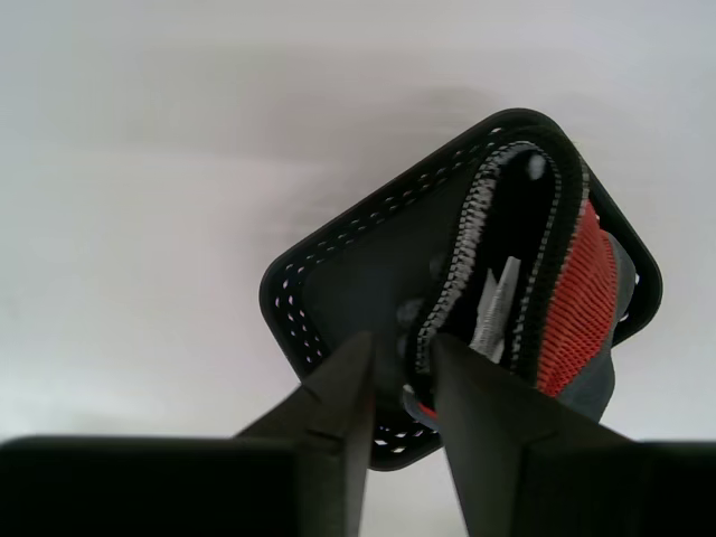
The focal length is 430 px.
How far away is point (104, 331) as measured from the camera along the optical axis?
32.0 cm

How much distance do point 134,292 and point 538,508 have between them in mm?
325

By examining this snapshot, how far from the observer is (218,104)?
31.1cm

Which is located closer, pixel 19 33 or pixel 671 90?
pixel 671 90

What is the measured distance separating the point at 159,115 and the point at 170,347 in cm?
17.0

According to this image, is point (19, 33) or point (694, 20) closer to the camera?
point (694, 20)

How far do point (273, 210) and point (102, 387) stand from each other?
184mm

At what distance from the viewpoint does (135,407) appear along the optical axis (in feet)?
1.03

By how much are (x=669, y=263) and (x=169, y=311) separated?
0.33 metres

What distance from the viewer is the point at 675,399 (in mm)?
263

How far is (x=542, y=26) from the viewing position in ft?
0.91

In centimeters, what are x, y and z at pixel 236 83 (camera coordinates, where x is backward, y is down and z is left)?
(-30.9, -13.3, 9.2)

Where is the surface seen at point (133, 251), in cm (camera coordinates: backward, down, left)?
(-31.8, -1.4, 17.1)

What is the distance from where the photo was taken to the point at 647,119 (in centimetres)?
26.8

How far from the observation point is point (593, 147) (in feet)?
0.89

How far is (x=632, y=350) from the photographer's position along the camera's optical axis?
26.6 centimetres

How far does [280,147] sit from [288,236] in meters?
0.06

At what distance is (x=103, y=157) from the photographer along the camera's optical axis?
1.063 feet

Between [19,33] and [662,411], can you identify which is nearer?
[662,411]

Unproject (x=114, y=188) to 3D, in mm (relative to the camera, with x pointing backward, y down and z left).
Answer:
(-322, -61, 187)

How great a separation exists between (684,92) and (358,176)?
0.683 feet
